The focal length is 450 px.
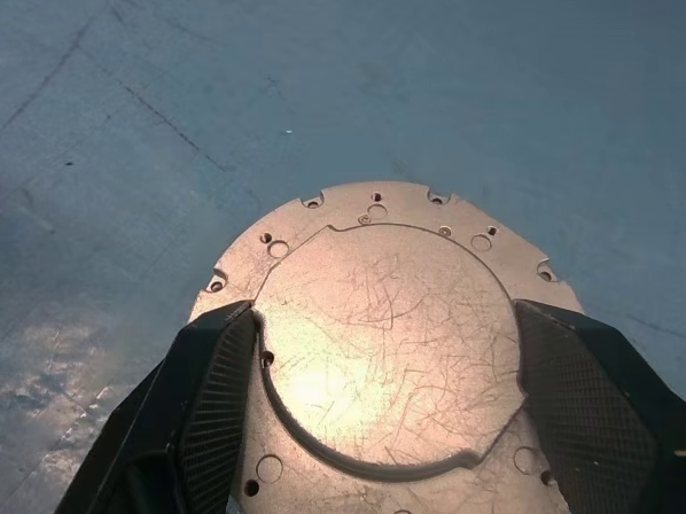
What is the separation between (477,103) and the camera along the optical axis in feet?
0.674

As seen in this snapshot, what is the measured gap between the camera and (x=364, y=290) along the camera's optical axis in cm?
10.2

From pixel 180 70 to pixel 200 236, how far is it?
0.274ft

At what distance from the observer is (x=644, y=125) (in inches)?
8.51

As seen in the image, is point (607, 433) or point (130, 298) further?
point (130, 298)

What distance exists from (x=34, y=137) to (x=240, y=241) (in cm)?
10.3

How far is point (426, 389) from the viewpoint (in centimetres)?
9.0

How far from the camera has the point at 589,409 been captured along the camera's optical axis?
0.073 metres

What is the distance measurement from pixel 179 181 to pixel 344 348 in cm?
9.8

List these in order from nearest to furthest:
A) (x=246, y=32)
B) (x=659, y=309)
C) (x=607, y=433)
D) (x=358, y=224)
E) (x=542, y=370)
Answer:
(x=607, y=433) < (x=542, y=370) < (x=358, y=224) < (x=659, y=309) < (x=246, y=32)

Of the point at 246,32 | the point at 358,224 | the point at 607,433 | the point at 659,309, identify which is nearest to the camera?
the point at 607,433

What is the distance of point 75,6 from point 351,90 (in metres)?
0.128

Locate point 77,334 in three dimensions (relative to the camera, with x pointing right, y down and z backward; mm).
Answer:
(-76, 22, -126)

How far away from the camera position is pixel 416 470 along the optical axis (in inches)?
3.23

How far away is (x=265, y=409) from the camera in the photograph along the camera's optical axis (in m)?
0.090

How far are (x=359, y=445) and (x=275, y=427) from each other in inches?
0.67

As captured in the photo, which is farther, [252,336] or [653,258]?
[653,258]

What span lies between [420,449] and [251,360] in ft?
0.126

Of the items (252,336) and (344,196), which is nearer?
(252,336)

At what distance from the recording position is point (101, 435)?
0.061m

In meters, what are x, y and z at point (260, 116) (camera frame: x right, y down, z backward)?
(-0.033, -0.056, -0.181)

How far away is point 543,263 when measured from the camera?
0.114m

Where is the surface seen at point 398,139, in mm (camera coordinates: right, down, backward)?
(23, -48, -186)
